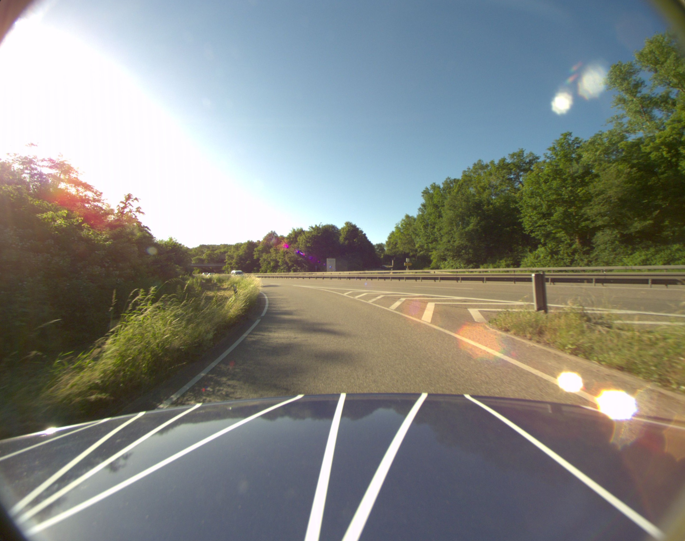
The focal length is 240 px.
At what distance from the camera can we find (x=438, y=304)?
383 inches

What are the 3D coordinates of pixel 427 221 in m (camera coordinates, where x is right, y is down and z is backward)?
(17.78, -10.93, -50.92)

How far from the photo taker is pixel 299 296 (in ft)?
49.6

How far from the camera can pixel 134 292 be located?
7978 mm

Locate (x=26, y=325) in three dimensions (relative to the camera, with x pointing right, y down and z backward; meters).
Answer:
(-6.25, 1.02, -4.74)

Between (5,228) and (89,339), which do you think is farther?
(5,228)

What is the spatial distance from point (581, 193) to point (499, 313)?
39767mm

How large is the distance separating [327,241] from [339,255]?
19.3 ft

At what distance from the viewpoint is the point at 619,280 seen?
12.0 meters

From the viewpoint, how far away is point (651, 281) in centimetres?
1126

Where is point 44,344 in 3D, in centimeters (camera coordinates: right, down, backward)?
(-629, 151, -506)

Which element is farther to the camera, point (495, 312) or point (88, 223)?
point (88, 223)

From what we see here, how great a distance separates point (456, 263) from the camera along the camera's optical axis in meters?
47.2

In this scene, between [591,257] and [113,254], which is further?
[591,257]

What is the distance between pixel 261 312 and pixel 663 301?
1491 centimetres

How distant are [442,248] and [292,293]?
34.4 metres

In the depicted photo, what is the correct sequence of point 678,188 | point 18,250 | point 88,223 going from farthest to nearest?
1. point 678,188
2. point 88,223
3. point 18,250

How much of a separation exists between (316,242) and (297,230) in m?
14.2

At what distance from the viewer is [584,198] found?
97.7ft

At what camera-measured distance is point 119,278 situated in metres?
8.18

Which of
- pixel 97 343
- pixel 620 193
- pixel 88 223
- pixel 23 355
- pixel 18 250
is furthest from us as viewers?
pixel 620 193

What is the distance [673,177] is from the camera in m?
26.2

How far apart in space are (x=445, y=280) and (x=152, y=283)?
21.3 meters
